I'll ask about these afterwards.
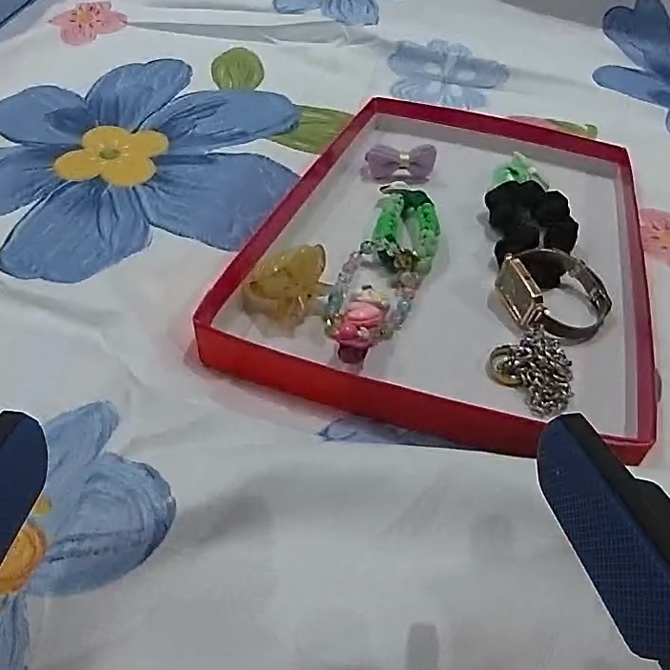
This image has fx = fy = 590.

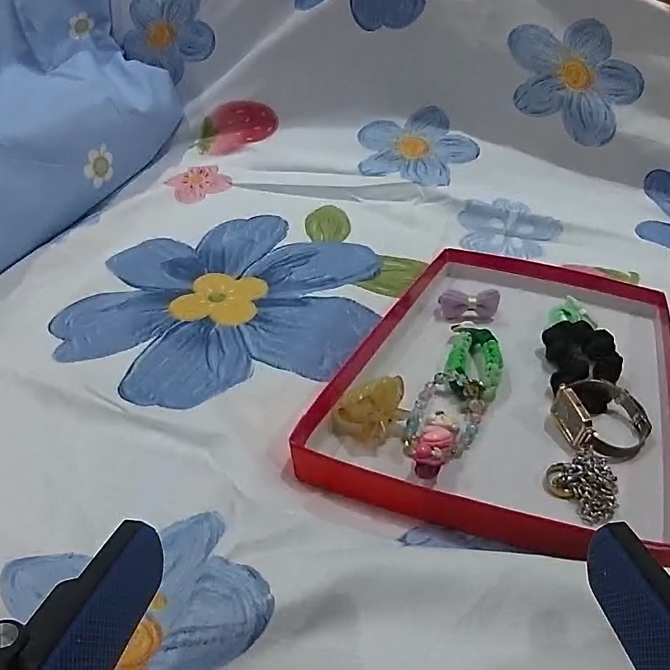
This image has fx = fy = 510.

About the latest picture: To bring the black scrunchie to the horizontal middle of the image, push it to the left.
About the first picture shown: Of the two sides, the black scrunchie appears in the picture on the right.
